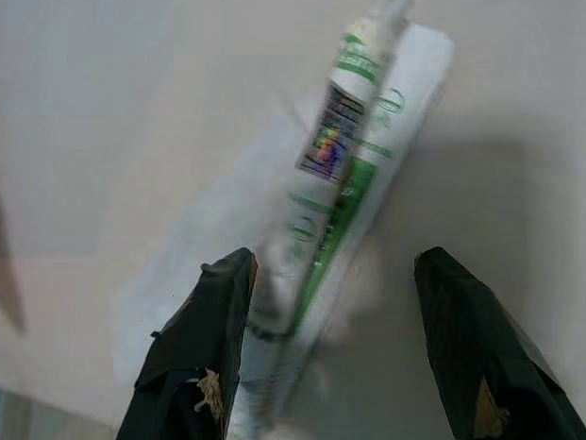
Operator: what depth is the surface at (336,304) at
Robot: 4.5 inches, roughly.
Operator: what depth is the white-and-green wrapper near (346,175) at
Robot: 3.9 inches, roughly.
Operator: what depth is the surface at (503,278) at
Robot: 3.8 inches, roughly.
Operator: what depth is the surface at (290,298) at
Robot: 4.1 inches, roughly.
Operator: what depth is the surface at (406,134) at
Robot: 4.9 inches, roughly.
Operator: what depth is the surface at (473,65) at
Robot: 4.0 inches, roughly.
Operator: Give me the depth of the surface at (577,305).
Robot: 3.6 inches, roughly.
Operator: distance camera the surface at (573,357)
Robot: Roughly 3.5 inches from the viewpoint.
